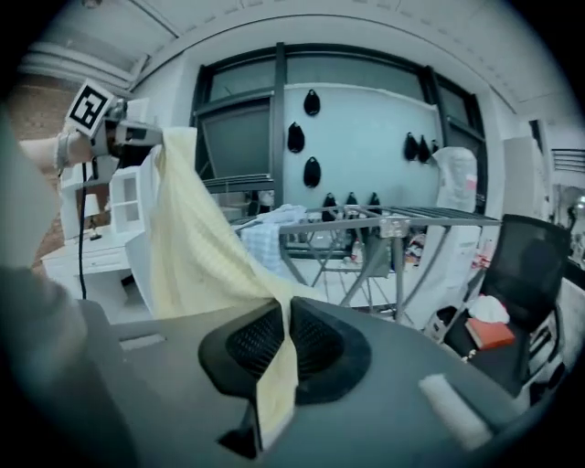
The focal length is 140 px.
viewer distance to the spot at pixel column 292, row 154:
1.100 m
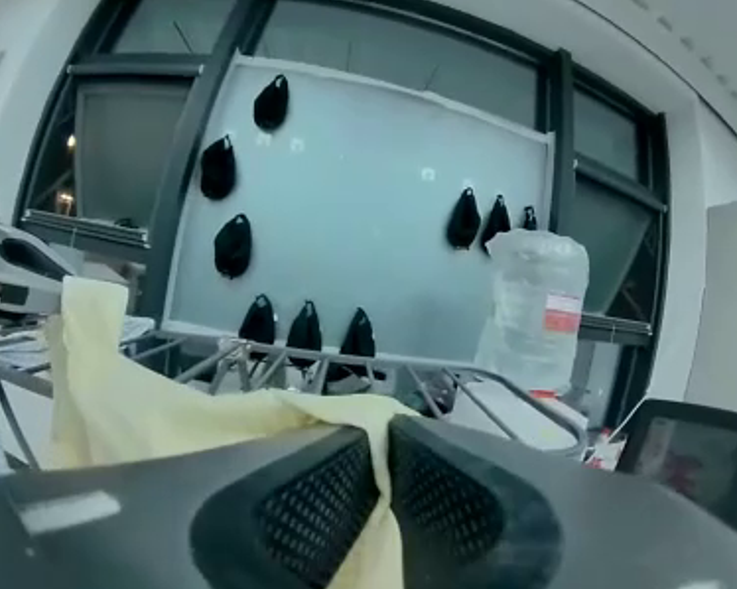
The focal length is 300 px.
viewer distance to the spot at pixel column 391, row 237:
1.215 m
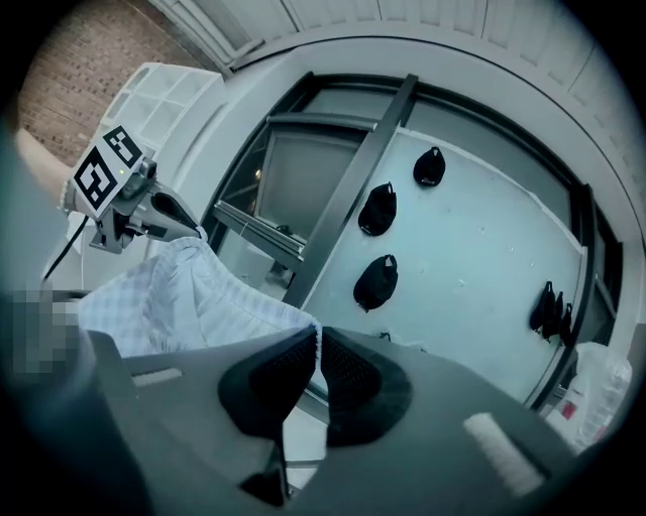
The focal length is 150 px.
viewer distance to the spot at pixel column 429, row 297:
0.554 m
